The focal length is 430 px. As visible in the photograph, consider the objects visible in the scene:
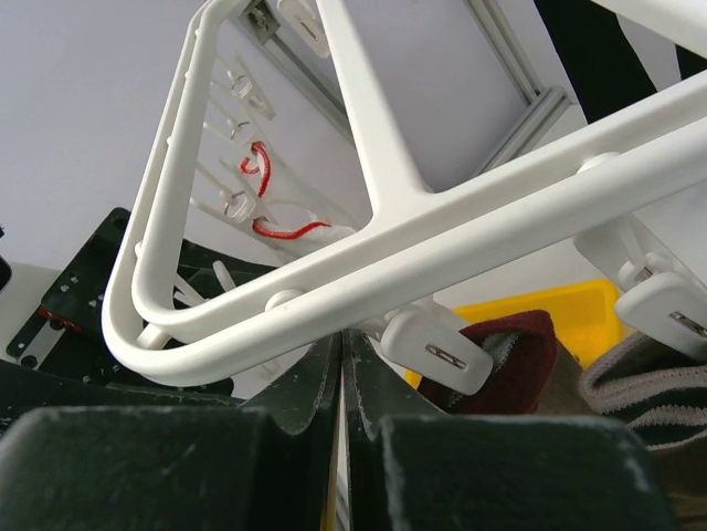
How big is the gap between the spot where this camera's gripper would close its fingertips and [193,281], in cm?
10.0

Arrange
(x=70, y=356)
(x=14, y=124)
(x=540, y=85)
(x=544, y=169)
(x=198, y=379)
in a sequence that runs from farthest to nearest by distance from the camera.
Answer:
(x=540, y=85) > (x=14, y=124) > (x=70, y=356) > (x=198, y=379) > (x=544, y=169)

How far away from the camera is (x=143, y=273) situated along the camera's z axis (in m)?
0.139

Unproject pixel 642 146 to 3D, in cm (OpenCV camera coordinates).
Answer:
(5.7, -2.4, 8.5)

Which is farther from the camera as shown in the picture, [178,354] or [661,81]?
[661,81]

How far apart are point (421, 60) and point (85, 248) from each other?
0.629m

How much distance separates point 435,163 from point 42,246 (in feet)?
2.017

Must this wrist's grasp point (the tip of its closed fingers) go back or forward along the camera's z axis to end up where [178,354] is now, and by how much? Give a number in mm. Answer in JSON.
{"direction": "back", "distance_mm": 37}

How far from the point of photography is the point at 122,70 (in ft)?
1.784

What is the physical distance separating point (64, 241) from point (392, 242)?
62.6 cm

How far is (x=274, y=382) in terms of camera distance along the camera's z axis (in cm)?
9.1

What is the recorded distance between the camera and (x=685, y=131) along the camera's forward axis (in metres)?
0.082

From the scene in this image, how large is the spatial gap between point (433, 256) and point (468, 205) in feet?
0.047

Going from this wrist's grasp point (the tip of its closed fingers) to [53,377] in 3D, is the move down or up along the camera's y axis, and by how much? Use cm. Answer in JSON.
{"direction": "down", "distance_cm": 2.3}

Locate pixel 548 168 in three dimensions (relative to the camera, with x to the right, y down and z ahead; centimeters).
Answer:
(4.2, -2.2, 9.3)

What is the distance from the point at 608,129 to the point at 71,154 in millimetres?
635

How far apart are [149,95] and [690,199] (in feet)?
2.231

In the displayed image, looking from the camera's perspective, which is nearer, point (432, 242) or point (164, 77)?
point (432, 242)

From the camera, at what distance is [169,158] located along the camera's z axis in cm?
18.2

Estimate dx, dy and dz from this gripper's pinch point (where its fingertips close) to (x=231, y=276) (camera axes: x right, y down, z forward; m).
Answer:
(-0.056, -0.017, 0.062)

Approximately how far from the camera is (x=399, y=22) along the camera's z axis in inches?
26.03

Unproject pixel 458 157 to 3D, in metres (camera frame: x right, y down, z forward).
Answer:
(0.191, -0.201, 0.781)

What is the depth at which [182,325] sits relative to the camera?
0.385ft

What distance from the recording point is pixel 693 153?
8.0 cm

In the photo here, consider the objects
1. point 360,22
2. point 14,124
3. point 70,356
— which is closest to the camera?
point 70,356

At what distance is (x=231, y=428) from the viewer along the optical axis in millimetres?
33

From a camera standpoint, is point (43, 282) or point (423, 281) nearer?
point (423, 281)
